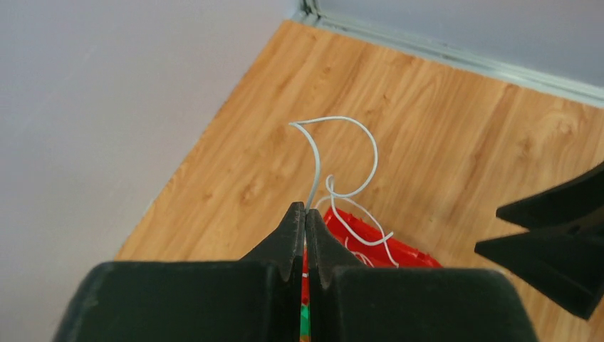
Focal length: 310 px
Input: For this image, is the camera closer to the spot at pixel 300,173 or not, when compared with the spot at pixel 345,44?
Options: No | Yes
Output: Yes
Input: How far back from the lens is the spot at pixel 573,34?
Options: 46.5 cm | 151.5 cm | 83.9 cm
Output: 46.5 cm
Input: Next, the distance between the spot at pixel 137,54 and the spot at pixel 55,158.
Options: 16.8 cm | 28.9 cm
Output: 16.8 cm
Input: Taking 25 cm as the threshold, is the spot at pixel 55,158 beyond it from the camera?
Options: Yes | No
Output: Yes
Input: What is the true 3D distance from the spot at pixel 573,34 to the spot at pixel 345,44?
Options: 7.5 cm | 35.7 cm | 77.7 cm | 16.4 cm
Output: 35.7 cm
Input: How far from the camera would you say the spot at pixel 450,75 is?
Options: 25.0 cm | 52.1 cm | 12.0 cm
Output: 52.1 cm
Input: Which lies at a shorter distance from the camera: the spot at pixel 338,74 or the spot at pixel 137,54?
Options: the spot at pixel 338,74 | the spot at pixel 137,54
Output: the spot at pixel 137,54
